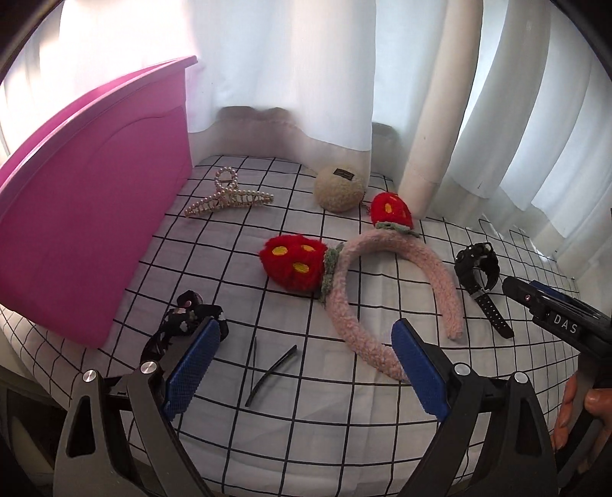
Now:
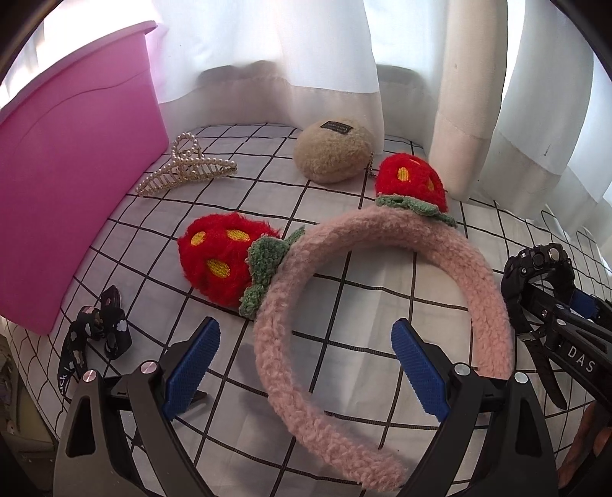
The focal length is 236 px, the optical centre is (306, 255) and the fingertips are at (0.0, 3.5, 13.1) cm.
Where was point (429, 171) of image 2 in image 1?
[402, 205]
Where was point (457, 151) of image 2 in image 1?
[419, 190]
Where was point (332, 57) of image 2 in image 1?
[344, 124]
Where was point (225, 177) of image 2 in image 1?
[262, 205]
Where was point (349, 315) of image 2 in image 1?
[368, 290]
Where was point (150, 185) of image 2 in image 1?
[198, 208]
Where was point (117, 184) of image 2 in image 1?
[158, 205]
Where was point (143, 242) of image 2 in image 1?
[205, 255]
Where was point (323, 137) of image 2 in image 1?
[338, 182]
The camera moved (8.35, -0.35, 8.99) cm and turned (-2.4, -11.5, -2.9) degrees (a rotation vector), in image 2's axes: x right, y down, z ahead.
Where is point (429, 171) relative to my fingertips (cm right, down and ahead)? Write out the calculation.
Same point in image 1: (402, 205)
Lens distortion: too large to triangulate
Depth by eye ≈ 15.0 cm
Right of the camera ≈ 9.1 cm
Down from the camera ≈ -6.2 cm
From the fingertips = (right, down, depth) - fingertips = (9.1, -6.2, 15.0) - (0.0, 3.5, 13.1) = (9.1, -9.7, 1.9) cm
Between the fingers? no
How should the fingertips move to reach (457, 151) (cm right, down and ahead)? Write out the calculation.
Same point in image 1: (419, 190)
Lens distortion: too large to triangulate
Depth by eye ≈ 15.0 cm
Right of the camera ≈ 12.3 cm
Down from the camera ≈ -8.4 cm
From the fingertips = (right, down, depth) - fingertips = (12.3, -8.4, 15.0) - (0.0, 3.5, 13.1) = (12.3, -11.9, 1.9) cm
Between the fingers? no
